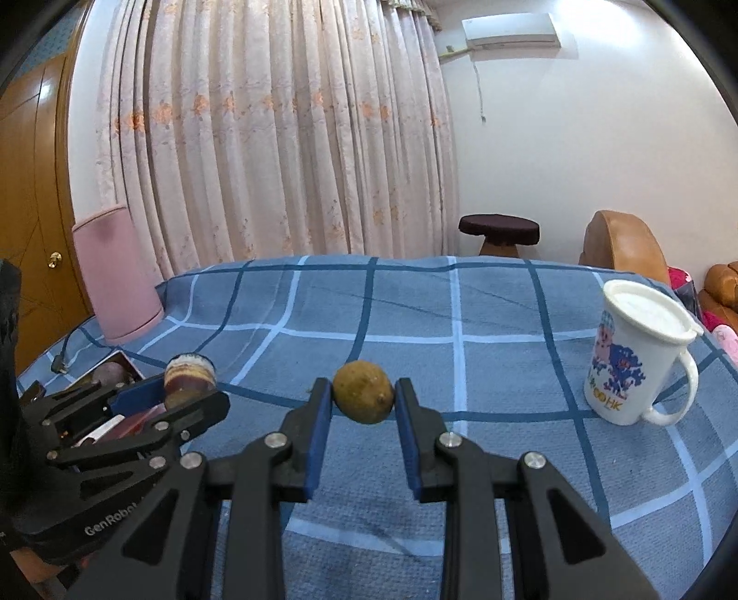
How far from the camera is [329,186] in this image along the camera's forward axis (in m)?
1.31

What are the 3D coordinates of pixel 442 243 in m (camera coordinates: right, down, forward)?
(0.692, -0.609, 2.269)

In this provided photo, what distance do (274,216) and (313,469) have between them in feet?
4.26

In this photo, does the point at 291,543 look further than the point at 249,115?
No

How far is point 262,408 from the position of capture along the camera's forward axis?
8.91 inches

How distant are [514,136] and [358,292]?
92.96 inches

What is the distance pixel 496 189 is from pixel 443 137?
63.5cm

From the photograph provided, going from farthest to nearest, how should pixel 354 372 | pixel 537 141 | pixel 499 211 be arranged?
pixel 499 211
pixel 537 141
pixel 354 372

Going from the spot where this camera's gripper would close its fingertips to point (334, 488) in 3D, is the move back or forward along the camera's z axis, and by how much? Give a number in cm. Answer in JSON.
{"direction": "forward", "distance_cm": 2.8}

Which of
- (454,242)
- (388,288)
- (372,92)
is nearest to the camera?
(388,288)

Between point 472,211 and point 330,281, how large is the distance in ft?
7.66

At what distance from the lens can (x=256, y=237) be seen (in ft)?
3.97

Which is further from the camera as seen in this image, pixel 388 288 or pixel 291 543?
pixel 388 288

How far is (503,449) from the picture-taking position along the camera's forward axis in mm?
163

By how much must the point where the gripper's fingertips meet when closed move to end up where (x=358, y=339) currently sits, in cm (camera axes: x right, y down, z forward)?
(-0.3, -1.1, 17.9)

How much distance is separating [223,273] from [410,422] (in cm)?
43.1

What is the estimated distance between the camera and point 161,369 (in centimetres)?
28.5

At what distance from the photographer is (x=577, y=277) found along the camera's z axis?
0.912 ft

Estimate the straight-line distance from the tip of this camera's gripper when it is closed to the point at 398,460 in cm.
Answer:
7.7

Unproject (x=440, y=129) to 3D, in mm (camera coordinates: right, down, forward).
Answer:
(655, -1518, 1870)

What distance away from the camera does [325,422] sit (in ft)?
0.32

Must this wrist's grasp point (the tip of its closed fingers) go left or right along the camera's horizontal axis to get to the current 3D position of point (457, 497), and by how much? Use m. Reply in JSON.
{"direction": "right", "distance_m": 0.022}

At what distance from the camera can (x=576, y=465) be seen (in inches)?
5.23

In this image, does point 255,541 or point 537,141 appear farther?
point 537,141

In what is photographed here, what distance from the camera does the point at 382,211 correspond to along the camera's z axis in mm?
1689

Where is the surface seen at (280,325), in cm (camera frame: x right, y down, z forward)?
(-9.9, 1.1, 34.4)

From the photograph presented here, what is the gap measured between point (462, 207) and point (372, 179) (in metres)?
1.12
